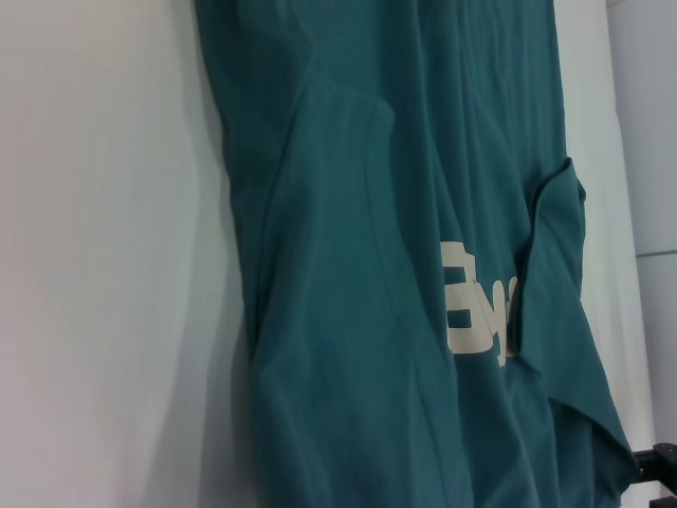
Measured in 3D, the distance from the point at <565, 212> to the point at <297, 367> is 13.6 inches.
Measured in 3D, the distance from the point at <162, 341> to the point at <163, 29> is 3.4 inches.
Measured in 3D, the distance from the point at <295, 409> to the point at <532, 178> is 13.0 inches.
